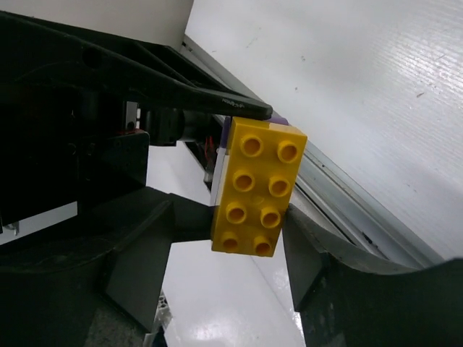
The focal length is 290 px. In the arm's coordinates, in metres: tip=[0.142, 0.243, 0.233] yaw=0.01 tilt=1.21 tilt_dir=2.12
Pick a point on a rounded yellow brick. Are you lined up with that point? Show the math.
Rounded yellow brick: at (235, 211)
Spot straight below the gripper: (410, 200)
Gap right in the picture ≈ 0.018 m (as if seen from straight overhead; perspective puts the point's pixel left of the landing spot)
Gap up in the picture ≈ 0.000 m
Picture right, in the arm's axes = (cos(yaw), sin(yaw)) = (cos(0.01), sin(0.01)) = (1.000, 0.010)
Picture up, in the arm's axes = (-sin(yaw), cos(yaw)) = (-0.010, 1.000)
Move = gap right × picture right + gap up × picture up = 0.018 × (1.000, 0.010) + 0.000 × (-0.010, 1.000) = (0.018, 0.000) m
Target = tip + move = (0.142, 0.243) + (0.018, 0.000) = (0.160, 0.243) m
Distance to move = √(0.018² + 0.000²) = 0.018 m
Lined up (within 0.02 m)? 0.018 < 0.02, so yes
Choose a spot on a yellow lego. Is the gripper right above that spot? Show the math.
Yellow lego: at (265, 151)
Spot straight below the gripper: (410, 200)
Gap right in the picture ≈ 0.035 m (as if seen from straight overhead; perspective puts the point's pixel left of the landing spot)
Gap up in the picture ≈ 0.026 m
Picture right, in the arm's axes = (cos(yaw), sin(yaw)) = (cos(0.01), sin(0.01)) = (1.000, 0.010)
Picture up, in the arm's axes = (-sin(yaw), cos(yaw)) = (-0.010, 1.000)
Move = gap right × picture right + gap up × picture up = 0.035 × (1.000, 0.010) + 0.026 × (-0.010, 1.000) = (0.035, 0.026) m
Target = tip + move = (0.142, 0.243) + (0.035, 0.026) = (0.177, 0.269) m
Distance to move = √(0.035² + 0.026²) = 0.044 m
Lined up (within 0.02 m)? 0.044 ≥ 0.02, so no
